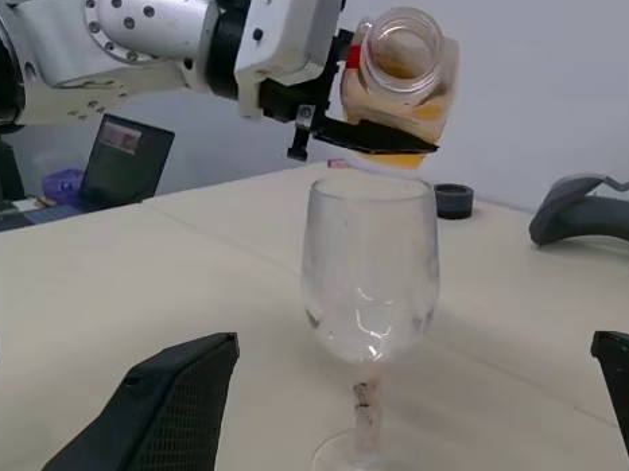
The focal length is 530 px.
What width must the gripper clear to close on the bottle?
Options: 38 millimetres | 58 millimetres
58 millimetres
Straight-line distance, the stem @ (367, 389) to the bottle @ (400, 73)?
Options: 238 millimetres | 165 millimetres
165 millimetres
